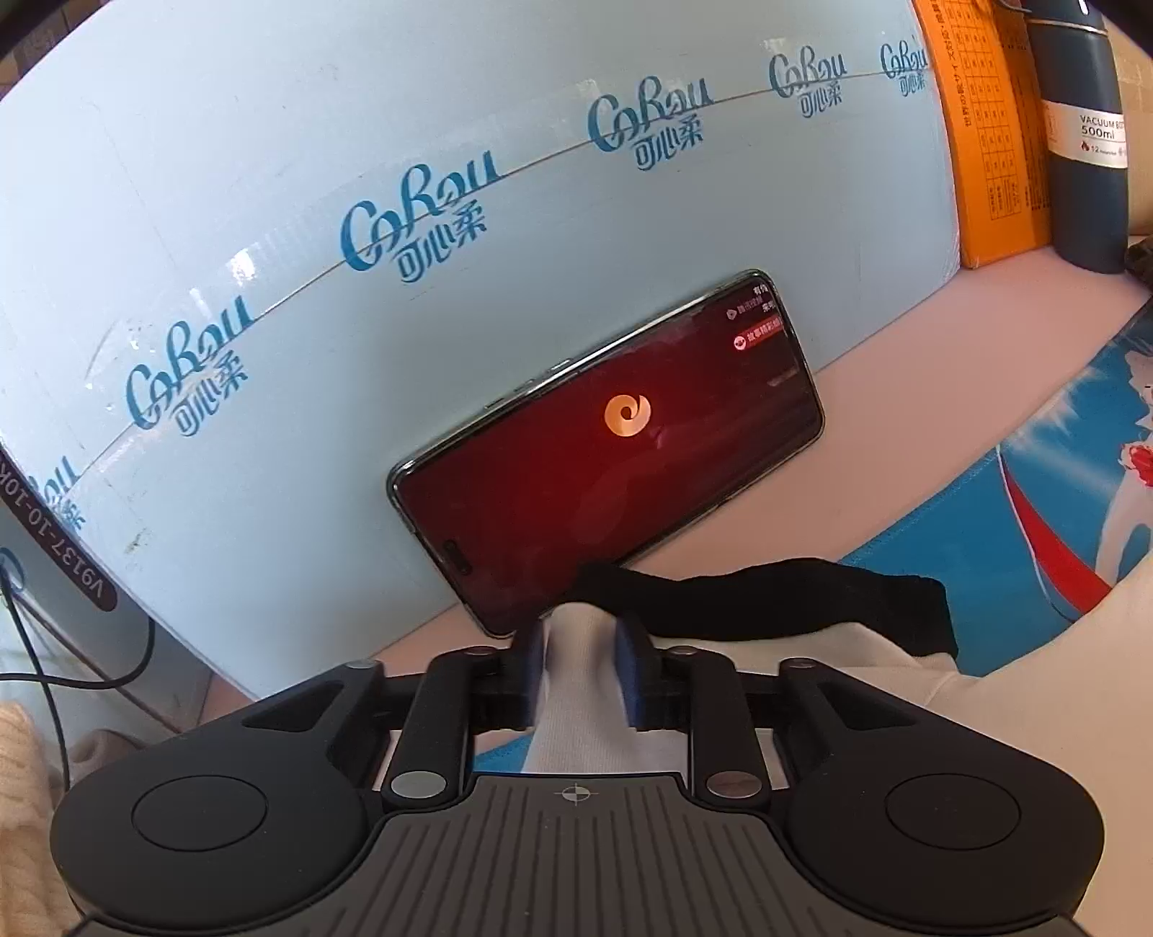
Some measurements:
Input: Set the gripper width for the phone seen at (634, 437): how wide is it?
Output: Approx. 2.9 inches.
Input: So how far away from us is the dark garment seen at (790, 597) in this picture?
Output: Approx. 5.7 inches.
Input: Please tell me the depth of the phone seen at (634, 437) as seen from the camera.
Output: Approx. 7.4 inches.
